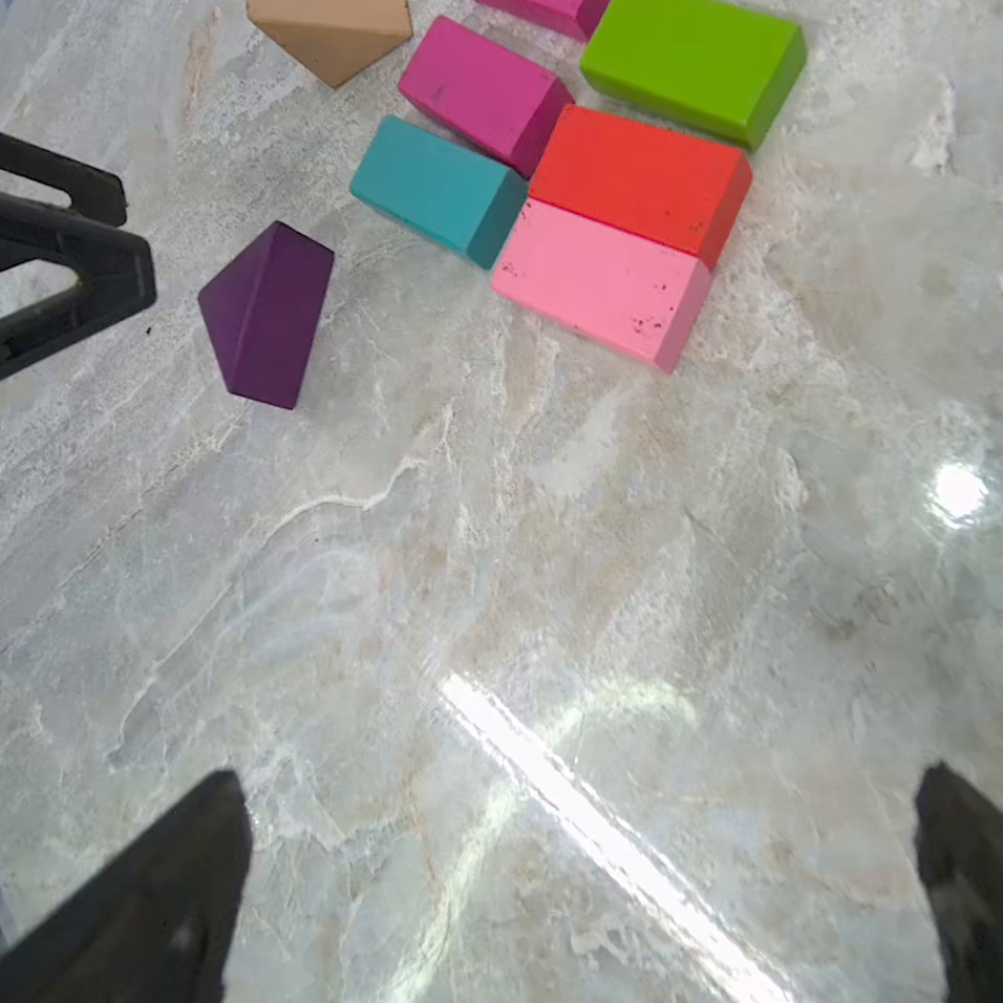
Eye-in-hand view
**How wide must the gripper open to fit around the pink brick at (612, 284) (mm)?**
30 mm

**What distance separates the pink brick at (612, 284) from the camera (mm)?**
199 mm

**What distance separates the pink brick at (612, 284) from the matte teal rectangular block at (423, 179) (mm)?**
81 mm

